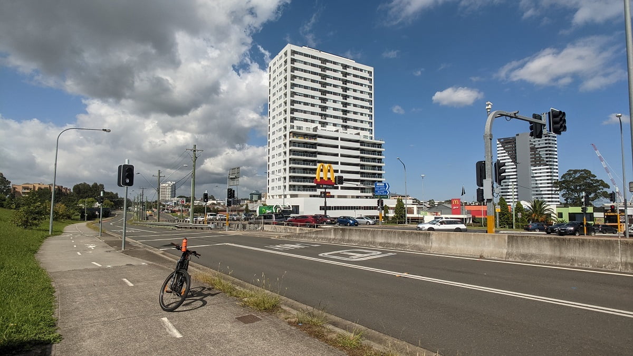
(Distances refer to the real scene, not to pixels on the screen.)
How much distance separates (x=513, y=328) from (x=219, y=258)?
39.5ft

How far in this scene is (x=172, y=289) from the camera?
643 centimetres

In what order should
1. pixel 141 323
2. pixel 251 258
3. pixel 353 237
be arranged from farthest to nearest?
pixel 353 237
pixel 251 258
pixel 141 323

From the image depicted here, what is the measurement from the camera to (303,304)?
713cm

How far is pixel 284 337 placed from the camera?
4.90 metres

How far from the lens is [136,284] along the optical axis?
8.43m

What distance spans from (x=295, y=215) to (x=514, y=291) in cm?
6153

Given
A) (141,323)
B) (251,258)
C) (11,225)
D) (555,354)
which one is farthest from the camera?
(11,225)

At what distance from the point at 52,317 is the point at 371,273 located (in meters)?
7.70

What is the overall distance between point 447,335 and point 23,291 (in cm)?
815

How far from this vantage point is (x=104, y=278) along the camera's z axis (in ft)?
30.1

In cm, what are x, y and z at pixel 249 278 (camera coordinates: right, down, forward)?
(-196, 296, 1009)

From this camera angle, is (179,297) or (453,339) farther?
(179,297)

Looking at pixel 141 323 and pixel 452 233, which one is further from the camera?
pixel 452 233

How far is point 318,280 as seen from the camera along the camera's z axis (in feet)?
31.4

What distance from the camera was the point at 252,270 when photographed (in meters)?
11.5

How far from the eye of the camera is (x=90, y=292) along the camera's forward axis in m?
7.52

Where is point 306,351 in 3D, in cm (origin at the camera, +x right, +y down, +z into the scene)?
(-13, 223, 442)

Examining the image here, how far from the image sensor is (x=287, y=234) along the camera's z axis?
29.7m

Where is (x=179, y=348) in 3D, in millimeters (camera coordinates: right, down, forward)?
(-1800, 2238, 4500)

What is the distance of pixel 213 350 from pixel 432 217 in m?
73.7

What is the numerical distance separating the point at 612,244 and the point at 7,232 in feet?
102

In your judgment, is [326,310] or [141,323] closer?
[141,323]
